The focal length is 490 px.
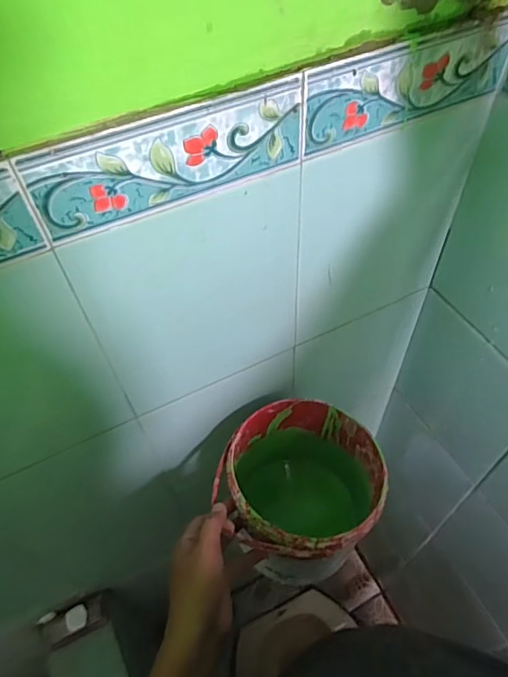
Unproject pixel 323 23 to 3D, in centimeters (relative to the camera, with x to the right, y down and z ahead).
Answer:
(4.7, -21.1, 32.7)

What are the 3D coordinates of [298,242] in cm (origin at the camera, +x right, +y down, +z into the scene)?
(4.2, -9.0, 46.1)

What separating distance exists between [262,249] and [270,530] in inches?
11.84

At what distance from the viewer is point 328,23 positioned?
1.077ft

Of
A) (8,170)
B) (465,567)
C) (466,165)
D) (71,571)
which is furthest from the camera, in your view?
(71,571)

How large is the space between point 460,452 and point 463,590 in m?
0.377

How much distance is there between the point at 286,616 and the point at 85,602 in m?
0.791

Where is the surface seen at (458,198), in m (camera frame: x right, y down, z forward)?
(0.223, -0.152, 0.532)

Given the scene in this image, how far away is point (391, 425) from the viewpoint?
2.956 feet

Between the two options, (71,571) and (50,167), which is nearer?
(50,167)

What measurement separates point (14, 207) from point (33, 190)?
0.016 m

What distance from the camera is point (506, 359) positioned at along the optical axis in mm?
569

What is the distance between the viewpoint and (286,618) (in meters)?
1.480

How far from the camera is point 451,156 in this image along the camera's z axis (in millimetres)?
477

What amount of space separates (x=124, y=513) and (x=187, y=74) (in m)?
0.962

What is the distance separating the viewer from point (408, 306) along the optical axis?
2.207 feet

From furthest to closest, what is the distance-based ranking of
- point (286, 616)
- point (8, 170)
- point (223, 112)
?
point (286, 616) → point (223, 112) → point (8, 170)

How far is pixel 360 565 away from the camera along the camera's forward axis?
1.538 metres

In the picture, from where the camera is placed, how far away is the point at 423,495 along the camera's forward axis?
0.907 m

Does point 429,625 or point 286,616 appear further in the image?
point 286,616

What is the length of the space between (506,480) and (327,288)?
39.7 cm

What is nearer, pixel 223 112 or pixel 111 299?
pixel 223 112

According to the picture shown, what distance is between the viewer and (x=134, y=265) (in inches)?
15.49
